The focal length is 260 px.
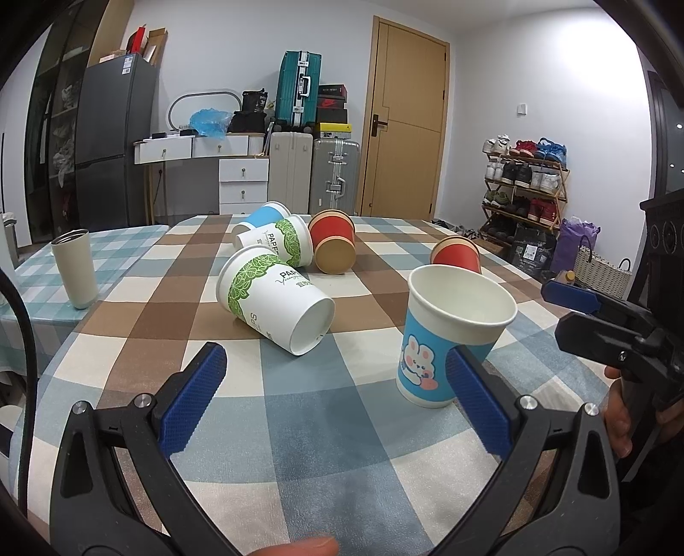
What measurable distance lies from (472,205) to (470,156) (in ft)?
2.001

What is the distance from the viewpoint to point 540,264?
1626 mm

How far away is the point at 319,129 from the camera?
1.983m

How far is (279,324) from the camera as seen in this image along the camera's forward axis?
0.702ft

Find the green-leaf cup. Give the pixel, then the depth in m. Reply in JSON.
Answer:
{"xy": [274, 300], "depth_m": 0.218}

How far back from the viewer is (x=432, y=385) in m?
0.172

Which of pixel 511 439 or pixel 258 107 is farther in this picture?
pixel 258 107

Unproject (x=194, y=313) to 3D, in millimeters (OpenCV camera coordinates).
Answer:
(-166, 47, 273)

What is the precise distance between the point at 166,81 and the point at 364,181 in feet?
8.127

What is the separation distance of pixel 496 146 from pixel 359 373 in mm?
2763

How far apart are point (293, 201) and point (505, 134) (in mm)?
2178

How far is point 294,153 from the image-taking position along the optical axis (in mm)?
1885

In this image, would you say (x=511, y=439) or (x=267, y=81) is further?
(x=267, y=81)

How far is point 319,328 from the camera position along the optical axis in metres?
0.251

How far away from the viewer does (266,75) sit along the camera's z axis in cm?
196.9

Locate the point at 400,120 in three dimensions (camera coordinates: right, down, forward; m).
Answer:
(0.739, -1.770, 2.634)

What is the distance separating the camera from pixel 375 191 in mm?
2900
